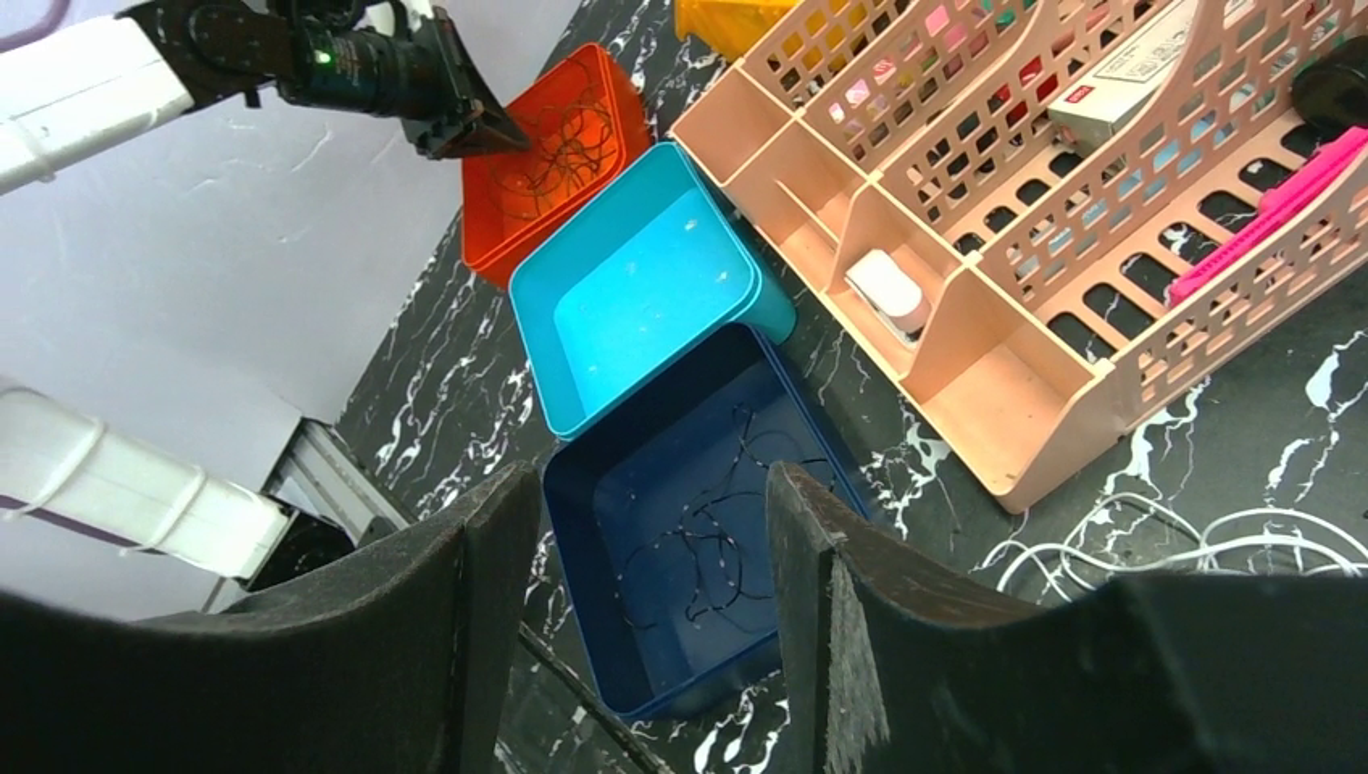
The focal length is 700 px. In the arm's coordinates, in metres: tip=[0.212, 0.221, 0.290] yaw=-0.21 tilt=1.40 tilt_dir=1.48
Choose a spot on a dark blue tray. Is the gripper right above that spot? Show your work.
Dark blue tray: pixel (681, 652)
Spot straight below the gripper: (971, 636)
Gap right in the picture ≈ -0.172 m
Gap up in the picture ≈ 0.006 m (measured in the arm's xy plane; from this camera angle, the point appears below the landing spot)
Picture right, in the arm's axes = (cos(yaw), sin(yaw)) = (cos(-0.21), sin(-0.21)) = (0.978, -0.208)
Picture up, in the arm's axes = (-sin(yaw), cos(yaw)) = (0.208, 0.978)
Move = gap right * picture right + gap up * picture up = -0.172 * (0.978, -0.208) + 0.006 * (0.208, 0.978) = (-0.167, 0.042) m
Target = tip + move = (0.212, 0.221) + (-0.167, 0.042) = (0.045, 0.263) m
Distance to move = sqrt((-0.167)^2 + 0.042^2) = 0.172 m
Lined up (within 0.02 m)? 0.172 >= 0.02, so no
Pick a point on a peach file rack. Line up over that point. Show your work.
Peach file rack: pixel (871, 133)
Spot straight below the gripper: (971, 636)
Gap right in the picture ≈ 0.009 m (measured in the arm's xy plane; from this camera angle, the point appears left of the landing spot)
Gap up in the picture ≈ 0.314 m
Picture right, in the arm's axes = (cos(yaw), sin(yaw)) = (cos(-0.21), sin(-0.21)) = (0.978, -0.208)
Picture up, in the arm's axes = (-sin(yaw), cos(yaw)) = (0.208, 0.978)
Move = gap right * picture right + gap up * picture up = 0.009 * (0.978, -0.208) + 0.314 * (0.208, 0.978) = (0.074, 0.305) m
Target = tip + move = (0.212, 0.221) + (0.074, 0.305) = (0.286, 0.526) m
Distance to move = sqrt(0.074^2 + 0.305^2) = 0.314 m
Lined up to begin with (within 0.02 m)? 0.314 >= 0.02, so no
